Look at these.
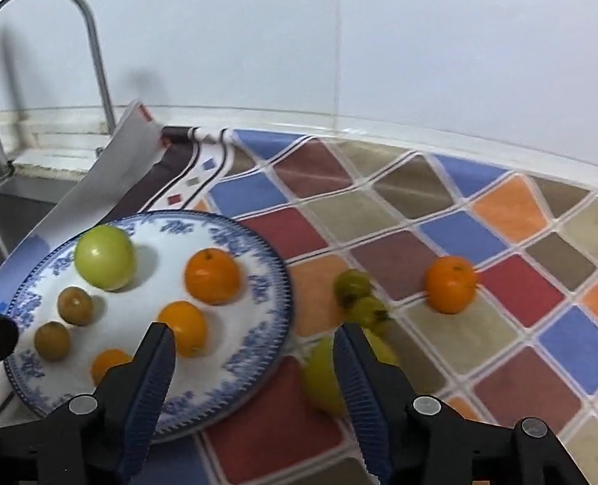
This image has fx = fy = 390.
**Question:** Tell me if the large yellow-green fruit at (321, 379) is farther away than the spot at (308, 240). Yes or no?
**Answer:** No

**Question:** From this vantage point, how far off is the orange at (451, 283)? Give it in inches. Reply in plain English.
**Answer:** Roughly 10.1 inches.

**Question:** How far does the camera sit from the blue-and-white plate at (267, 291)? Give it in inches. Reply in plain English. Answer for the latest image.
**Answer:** The depth is 10.7 inches.

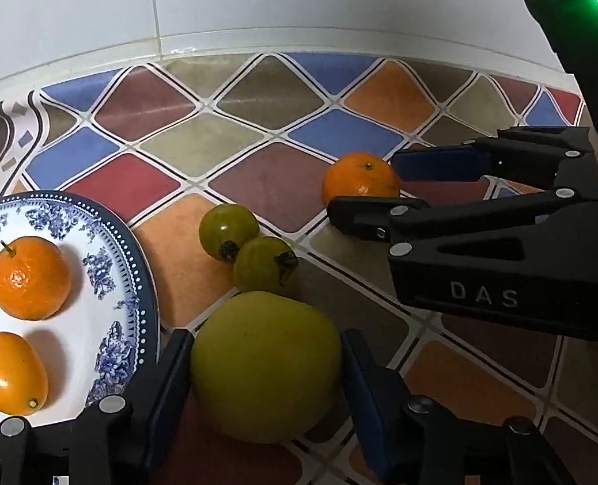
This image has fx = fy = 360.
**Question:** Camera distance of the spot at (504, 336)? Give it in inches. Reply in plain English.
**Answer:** Depth: 5.9 inches.

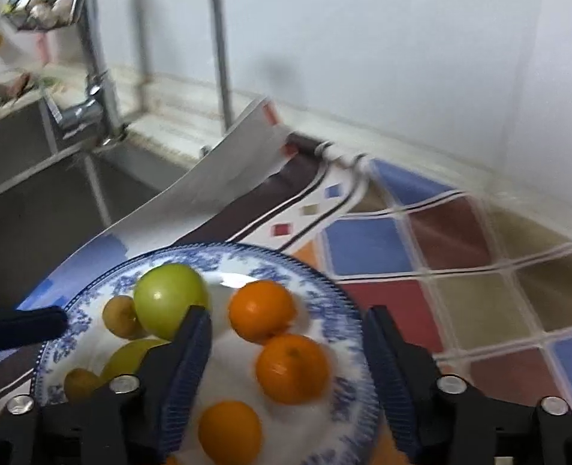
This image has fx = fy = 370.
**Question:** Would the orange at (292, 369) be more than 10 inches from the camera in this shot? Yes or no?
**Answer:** No

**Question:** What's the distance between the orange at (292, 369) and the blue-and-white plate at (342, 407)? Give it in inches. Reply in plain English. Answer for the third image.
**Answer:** Best guess: 1.5 inches.

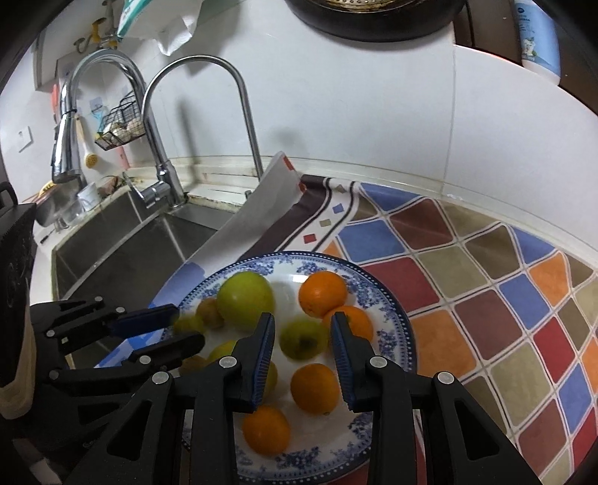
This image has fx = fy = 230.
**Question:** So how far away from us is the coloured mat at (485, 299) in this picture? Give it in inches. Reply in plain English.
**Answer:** Close to 7.3 inches.

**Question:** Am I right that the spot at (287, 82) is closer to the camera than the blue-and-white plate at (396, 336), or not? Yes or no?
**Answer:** No

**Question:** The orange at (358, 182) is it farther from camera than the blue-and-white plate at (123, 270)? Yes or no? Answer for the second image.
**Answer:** Yes

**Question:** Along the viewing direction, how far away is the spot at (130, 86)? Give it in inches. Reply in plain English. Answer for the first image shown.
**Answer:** 17.0 inches.

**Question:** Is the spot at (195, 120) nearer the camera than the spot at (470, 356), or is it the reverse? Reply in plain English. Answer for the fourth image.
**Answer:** Going with the spot at (470, 356).

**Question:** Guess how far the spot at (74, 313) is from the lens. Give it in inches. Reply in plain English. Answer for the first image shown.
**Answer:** Looks like 9.2 inches.

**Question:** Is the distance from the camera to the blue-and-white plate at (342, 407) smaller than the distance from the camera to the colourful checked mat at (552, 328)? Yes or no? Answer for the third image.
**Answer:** Yes

